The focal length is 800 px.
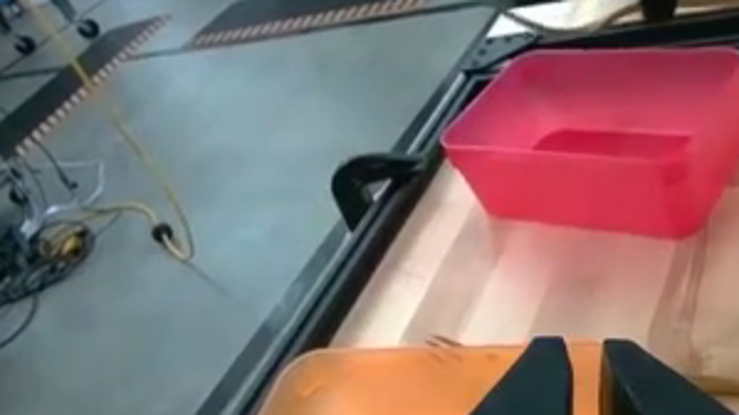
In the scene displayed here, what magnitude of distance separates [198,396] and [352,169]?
1509 mm

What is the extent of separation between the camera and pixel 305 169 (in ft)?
9.01

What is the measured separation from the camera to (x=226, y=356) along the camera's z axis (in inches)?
82.89

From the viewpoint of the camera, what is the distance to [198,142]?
3.30m

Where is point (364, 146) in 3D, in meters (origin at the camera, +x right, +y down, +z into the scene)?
(-0.005, -0.199, 2.703)

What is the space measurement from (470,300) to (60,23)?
5.30m

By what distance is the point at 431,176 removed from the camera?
650 mm

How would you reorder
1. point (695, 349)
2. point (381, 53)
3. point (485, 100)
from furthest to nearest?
point (381, 53) > point (485, 100) > point (695, 349)

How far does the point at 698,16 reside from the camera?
26.20 inches

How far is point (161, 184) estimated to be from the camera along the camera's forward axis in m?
3.10

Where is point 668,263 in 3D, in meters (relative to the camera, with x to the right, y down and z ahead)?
(0.181, 0.034, 0.464)

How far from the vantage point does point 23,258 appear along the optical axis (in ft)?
9.98

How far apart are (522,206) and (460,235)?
5.4 centimetres

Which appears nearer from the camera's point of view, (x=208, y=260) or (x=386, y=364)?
(x=386, y=364)

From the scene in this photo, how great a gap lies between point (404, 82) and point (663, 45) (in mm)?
2324

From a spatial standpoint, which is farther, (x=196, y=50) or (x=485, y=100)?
(x=196, y=50)

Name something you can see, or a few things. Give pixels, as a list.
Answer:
- red bin [604,139]

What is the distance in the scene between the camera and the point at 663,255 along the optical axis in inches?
18.49
